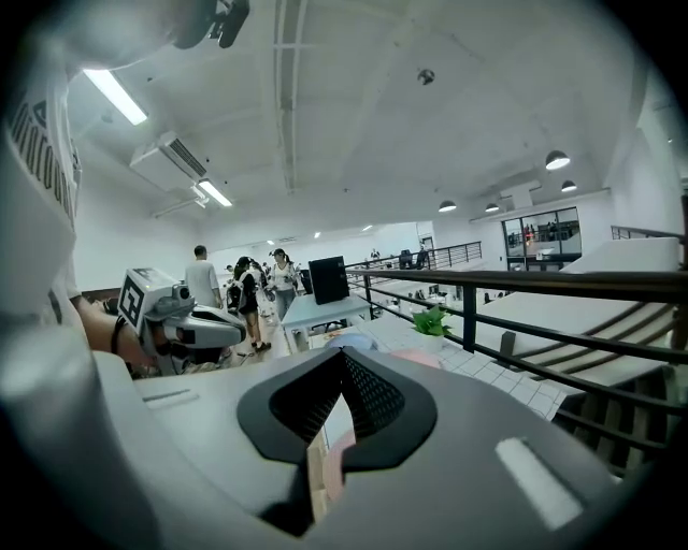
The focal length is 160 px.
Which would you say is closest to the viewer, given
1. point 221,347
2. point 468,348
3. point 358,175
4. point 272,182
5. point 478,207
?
point 221,347

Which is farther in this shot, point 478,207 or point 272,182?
point 478,207

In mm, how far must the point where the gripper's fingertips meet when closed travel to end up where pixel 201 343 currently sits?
175

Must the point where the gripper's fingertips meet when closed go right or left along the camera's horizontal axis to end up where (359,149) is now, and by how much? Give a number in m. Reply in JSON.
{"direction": "right", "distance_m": 0.307}

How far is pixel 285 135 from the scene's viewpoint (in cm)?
218.8

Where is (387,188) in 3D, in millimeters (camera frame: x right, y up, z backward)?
(1263, 2436, -4584)

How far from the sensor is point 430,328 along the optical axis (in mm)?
569

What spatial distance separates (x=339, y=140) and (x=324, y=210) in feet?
6.491

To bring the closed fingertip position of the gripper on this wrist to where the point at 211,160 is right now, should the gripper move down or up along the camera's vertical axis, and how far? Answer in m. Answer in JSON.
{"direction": "up", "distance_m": 2.020}

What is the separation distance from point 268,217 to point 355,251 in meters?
2.937

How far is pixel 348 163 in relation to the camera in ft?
11.868

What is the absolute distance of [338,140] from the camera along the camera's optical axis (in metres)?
2.750

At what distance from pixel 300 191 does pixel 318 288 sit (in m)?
3.631

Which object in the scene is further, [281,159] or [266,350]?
[281,159]

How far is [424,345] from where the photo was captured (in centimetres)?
62.2

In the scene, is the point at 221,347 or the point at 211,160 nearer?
the point at 221,347

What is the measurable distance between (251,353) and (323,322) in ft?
5.575

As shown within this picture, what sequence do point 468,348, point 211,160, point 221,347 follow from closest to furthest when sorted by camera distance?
point 221,347
point 468,348
point 211,160

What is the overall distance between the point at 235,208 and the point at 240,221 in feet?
1.338

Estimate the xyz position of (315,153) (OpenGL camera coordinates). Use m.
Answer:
(-0.651, 2.456, -3.004)

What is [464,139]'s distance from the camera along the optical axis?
8.819ft

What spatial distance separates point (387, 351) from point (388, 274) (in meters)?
0.835

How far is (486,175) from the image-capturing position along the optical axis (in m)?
4.120

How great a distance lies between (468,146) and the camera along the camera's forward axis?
2945mm

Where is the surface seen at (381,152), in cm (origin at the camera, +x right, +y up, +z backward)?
(82.1, 273.5, -329.5)

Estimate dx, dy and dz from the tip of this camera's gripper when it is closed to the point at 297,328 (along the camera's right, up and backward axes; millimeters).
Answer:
(-405, -453, -1185)

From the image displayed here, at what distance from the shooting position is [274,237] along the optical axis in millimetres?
4328
